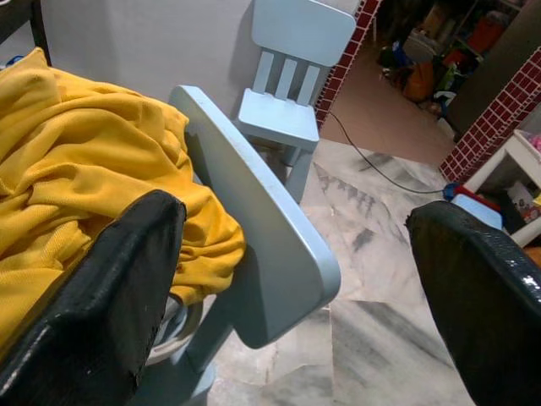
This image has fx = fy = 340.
The offset in depth of the spot at pixel (384, 288) relative to the spot at pixel (46, 247) is 93.1 cm.
The spot at pixel (183, 387) sits 53.9 cm from the camera.
In this photo, of the spot at pixel (152, 163) and the spot at pixel (337, 208), the one closer to the camera is the spot at pixel (152, 163).
From the lens, the spot at pixel (126, 172) is about 31.8 cm away.
The estimated distance from the spot at pixel (384, 288) to the spot at pixel (46, 247) is 110.3 cm.
Measured from the camera, the spot at pixel (310, 254) is 34.0 cm away.
